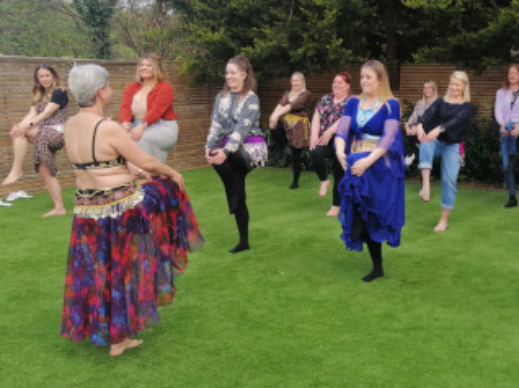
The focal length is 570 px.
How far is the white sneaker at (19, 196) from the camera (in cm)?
822.7
